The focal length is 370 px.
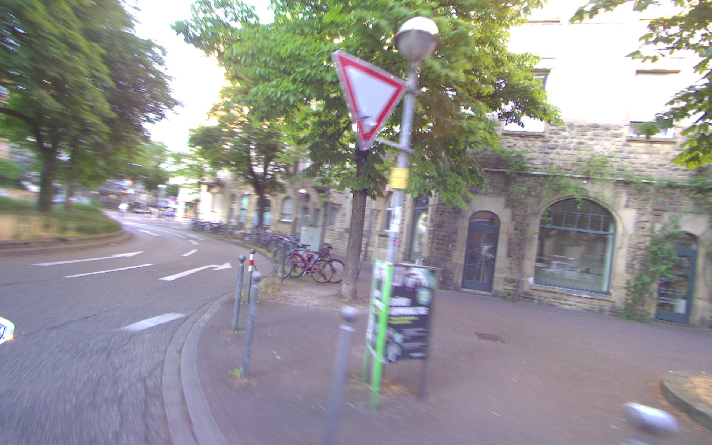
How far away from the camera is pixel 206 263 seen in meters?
11.8

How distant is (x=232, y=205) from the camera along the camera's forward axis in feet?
119

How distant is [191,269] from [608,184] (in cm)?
1253

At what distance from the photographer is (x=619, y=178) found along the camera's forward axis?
11.1m

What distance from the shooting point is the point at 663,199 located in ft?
35.3

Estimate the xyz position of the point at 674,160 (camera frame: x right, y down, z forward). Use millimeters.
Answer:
(4708, -1024, 5431)

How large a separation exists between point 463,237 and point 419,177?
7.00 metres

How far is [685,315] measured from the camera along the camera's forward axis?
1087 cm

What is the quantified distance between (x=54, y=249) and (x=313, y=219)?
59.6 ft

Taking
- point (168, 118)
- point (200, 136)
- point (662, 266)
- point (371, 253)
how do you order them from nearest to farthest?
point (662, 266)
point (168, 118)
point (371, 253)
point (200, 136)

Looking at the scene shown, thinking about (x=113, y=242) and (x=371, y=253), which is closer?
(x=113, y=242)

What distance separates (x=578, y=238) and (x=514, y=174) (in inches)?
260

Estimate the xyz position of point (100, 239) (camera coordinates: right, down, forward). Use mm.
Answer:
(-9507, 264, 13527)

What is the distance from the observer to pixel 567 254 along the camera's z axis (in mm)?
16042

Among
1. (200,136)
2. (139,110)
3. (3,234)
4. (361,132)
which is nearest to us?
(361,132)

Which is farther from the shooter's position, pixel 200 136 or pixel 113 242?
pixel 200 136

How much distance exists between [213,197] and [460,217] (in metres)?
31.7

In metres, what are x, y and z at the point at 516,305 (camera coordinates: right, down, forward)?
(4.84, 2.12, 11.13)

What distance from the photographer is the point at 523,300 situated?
11.8m

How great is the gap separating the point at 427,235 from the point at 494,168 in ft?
10.4

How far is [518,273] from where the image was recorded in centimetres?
1185

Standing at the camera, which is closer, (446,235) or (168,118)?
(446,235)

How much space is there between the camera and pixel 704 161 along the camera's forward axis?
5.30 meters
